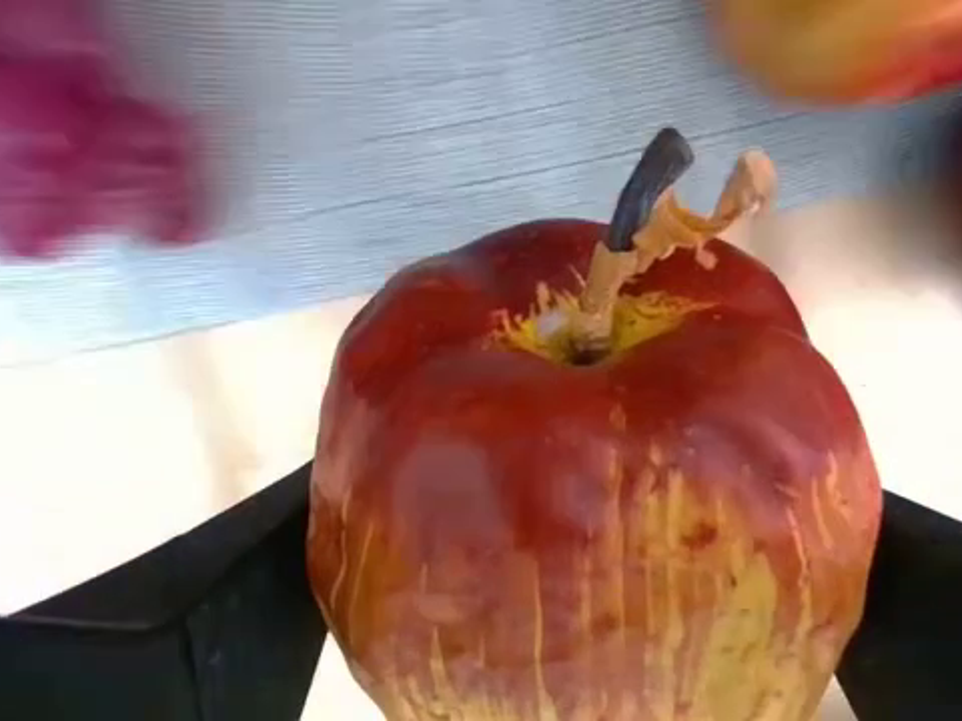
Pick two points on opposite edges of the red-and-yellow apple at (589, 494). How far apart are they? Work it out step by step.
Physical span ≈ 6.7 cm
Edges: (309, 580), (856, 414)
Span in the image = sqrt((856 - 309)^2 + (580 - 414)^2) = 572 px
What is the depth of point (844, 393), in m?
0.075
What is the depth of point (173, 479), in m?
0.164
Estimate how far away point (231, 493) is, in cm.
16.6
